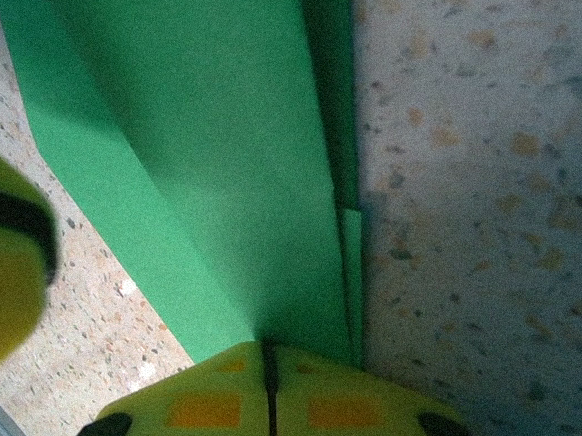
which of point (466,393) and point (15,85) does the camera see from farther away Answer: The farther one is point (15,85).
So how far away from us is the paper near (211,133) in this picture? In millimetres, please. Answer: About 73 mm from the camera.
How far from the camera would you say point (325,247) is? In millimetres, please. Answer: I'd estimate 71 mm.
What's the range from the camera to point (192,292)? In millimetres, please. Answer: 100 mm.
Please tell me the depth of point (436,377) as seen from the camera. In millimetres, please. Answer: I'd say 73 mm.
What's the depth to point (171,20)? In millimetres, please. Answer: About 68 mm from the camera.
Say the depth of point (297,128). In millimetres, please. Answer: Depth: 64 mm.
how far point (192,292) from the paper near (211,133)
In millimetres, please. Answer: My estimate is 42 mm.
